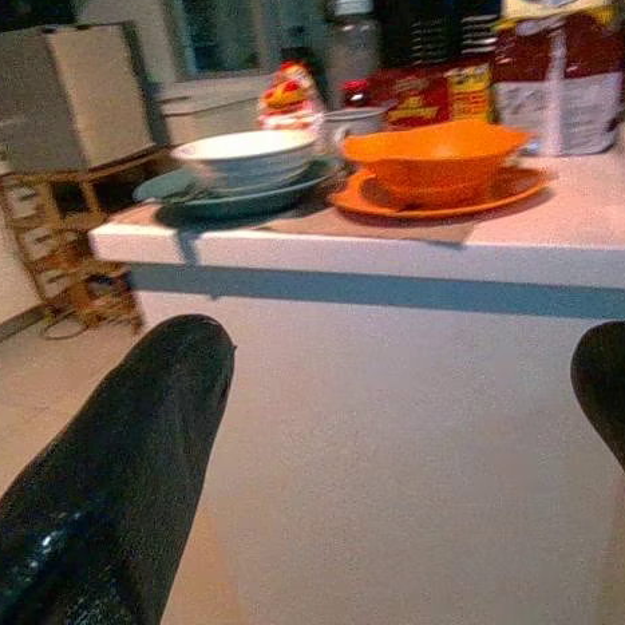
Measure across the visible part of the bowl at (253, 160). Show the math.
Real size ≈ 13.1 cm
Opposite edges: (189, 170), (315, 152)
Size in pixels = √((315 − 189)² + (170 − 152)²) = 127 px
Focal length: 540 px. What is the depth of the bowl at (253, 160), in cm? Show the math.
Depth = focal length × real size ÷ size in pixels = 540 × 13.1 ÷ 127 = 55.7 cm
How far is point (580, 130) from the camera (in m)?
0.688
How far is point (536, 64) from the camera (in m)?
0.678
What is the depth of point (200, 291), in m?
0.576
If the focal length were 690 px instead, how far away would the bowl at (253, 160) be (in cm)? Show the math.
Depth = focal length × real size ÷ size in pixels = 690 × 13.1 ÷ 127 = 71.2 cm
